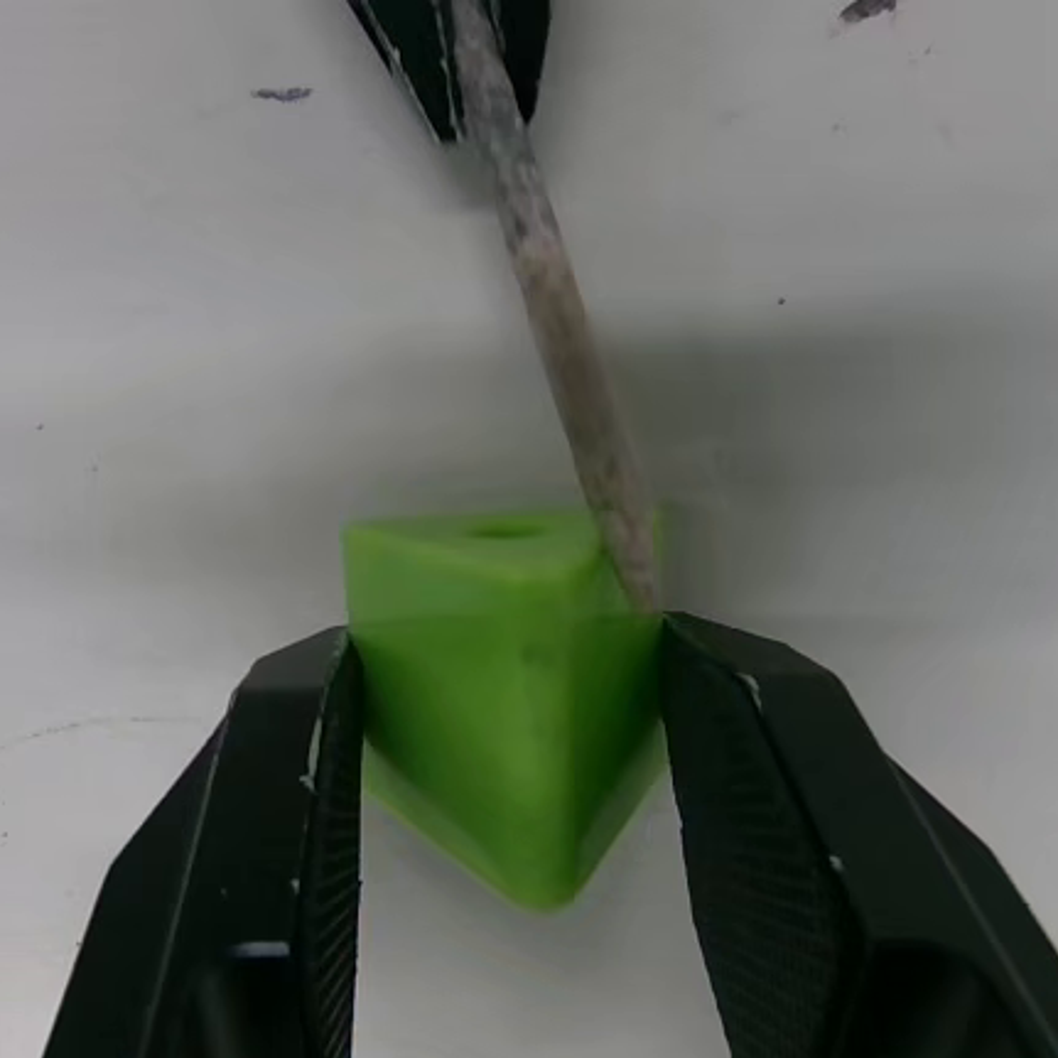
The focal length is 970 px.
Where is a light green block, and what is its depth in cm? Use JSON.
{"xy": [501, 639], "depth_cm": 7.9}
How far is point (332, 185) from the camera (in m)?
0.09
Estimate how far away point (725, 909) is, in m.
0.08
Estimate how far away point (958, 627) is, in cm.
9.3
